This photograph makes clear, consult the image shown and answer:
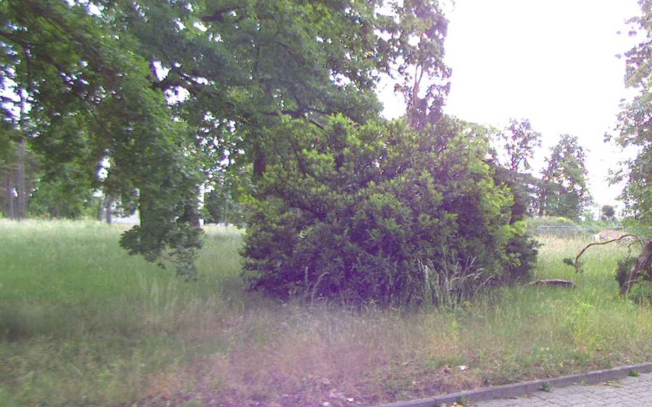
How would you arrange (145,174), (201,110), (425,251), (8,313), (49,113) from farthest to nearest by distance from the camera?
(201,110), (425,251), (49,113), (8,313), (145,174)

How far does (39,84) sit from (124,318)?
349 cm

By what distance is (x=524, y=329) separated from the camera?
22.0 feet

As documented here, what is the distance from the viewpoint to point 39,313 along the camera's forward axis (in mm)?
7747

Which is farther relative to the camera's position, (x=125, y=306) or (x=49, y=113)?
(x=49, y=113)

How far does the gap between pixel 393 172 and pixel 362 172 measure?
65 centimetres

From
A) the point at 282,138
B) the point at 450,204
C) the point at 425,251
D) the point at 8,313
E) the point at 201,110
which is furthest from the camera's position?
the point at 282,138

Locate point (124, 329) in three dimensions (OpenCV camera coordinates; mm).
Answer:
(-2424, 1490, 6998)

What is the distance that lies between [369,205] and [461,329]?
3539 millimetres

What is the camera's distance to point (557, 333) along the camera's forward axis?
21.2 ft

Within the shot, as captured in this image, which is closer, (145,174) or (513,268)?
(145,174)

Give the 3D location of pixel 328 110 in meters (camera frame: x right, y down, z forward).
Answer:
(0.09, -1.82, 11.48)

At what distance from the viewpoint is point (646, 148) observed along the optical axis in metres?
29.9

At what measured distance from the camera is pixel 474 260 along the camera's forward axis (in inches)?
406

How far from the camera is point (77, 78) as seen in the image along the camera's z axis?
797cm

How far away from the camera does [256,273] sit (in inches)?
418

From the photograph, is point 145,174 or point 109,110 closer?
point 145,174

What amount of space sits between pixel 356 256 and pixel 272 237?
7.28 feet

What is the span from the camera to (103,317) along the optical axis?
7.37m

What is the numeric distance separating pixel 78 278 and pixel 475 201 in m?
7.80

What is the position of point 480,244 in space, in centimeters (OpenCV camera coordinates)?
(306, 78, 1051)

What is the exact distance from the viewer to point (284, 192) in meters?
11.6

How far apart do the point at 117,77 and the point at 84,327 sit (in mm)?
3019
